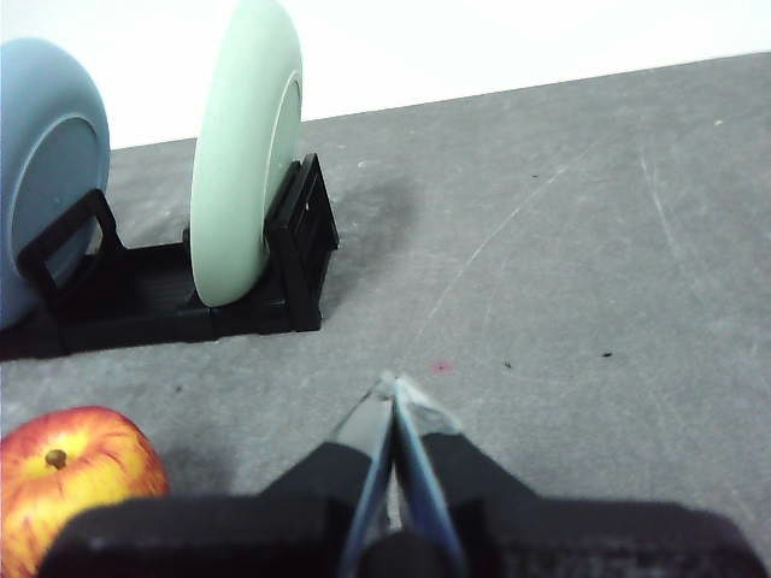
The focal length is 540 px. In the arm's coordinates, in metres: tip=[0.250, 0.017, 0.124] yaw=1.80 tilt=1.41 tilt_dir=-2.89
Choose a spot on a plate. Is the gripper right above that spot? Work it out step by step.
Plate: pixel (249, 131)
Going straight down, the gripper lands: below the picture
Gap right in the picture ≈ -0.071 m
Gap up in the picture ≈ 0.176 m
Picture right, in the arm's axes = (cos(yaw), sin(yaw)) = (cos(1.80), sin(1.80)) = (-0.227, 0.974)
Picture up, in the arm's axes = (-sin(yaw), cos(yaw)) = (-0.974, -0.227)
Move = gap right × picture right + gap up × picture up = -0.071 × (-0.227, 0.974) + 0.176 × (-0.974, -0.227) = (-0.155, -0.109) m
New position = tip + move = (0.250, 0.017) + (-0.155, -0.109) = (0.095, -0.092) m
Distance to move = √((-0.155)² + (-0.109)²) = 0.189 m
Lined up (within 0.02 m)? 0.189 ≥ 0.02, so no
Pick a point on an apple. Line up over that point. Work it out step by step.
Apple: pixel (74, 460)
Going straight down, the gripper lands: below the picture
Gap right in the picture ≈ -0.135 m
Gap up in the picture ≈ 0.047 m
Picture right, in the arm's axes = (cos(yaw), sin(yaw)) = (cos(1.80), sin(1.80)) = (-0.227, 0.974)
Picture up, in the arm's axes = (-sin(yaw), cos(yaw)) = (-0.974, -0.227)
Move = gap right × picture right + gap up × picture up = -0.135 × (-0.227, 0.974) + 0.047 × (-0.974, -0.227) = (-0.015, -0.142) m
New position = tip + move = (0.250, 0.017) + (-0.015, -0.142) = (0.235, -0.125) m
Distance to move = √((-0.015)² + (-0.142)²) = 0.143 m
Lined up before moving (within 0.02 m)? 0.143 ≥ 0.02, so no
